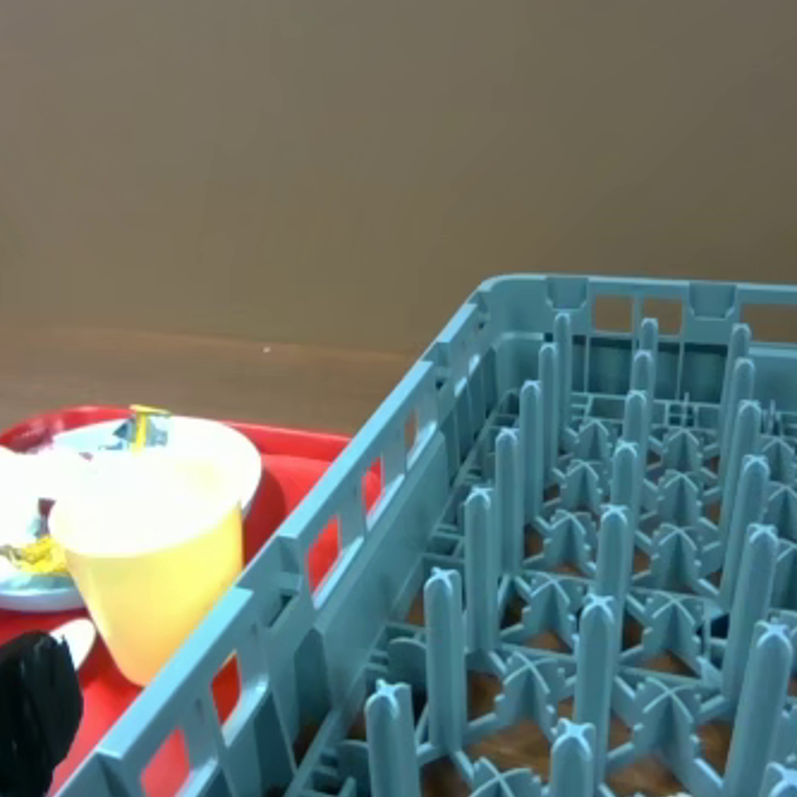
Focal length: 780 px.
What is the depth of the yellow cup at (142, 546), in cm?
30.9
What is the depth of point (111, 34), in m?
0.649
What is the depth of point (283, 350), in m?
0.697
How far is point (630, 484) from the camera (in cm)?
40.0
